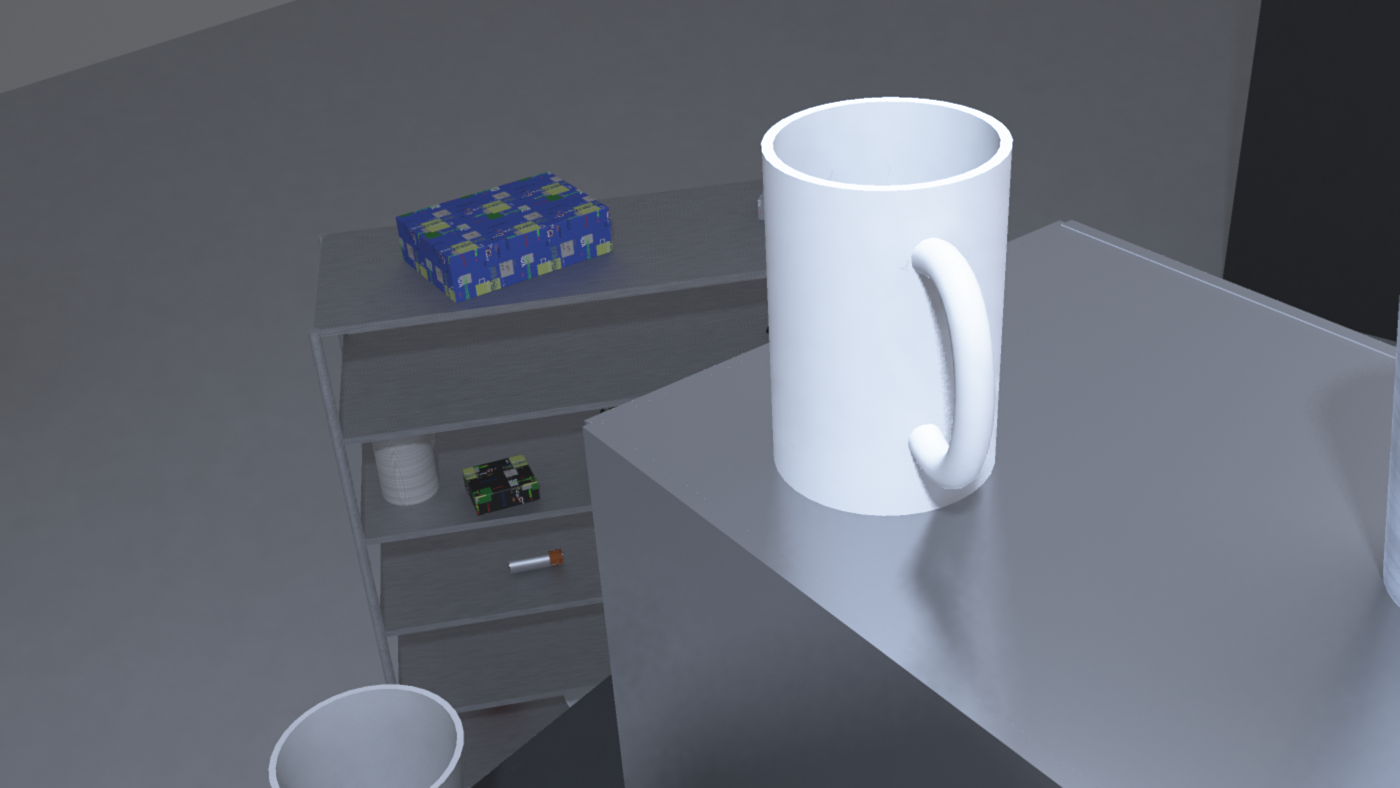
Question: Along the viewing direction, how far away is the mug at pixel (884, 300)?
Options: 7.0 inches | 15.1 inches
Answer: 15.1 inches

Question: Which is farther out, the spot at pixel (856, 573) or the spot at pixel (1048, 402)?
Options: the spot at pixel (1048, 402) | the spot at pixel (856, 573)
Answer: the spot at pixel (1048, 402)

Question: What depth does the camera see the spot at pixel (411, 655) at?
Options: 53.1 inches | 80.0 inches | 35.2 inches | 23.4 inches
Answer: 80.0 inches

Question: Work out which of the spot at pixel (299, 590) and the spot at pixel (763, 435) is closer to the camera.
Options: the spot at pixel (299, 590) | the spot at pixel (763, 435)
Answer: the spot at pixel (763, 435)

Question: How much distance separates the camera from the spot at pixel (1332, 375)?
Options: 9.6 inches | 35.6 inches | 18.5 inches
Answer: 18.5 inches

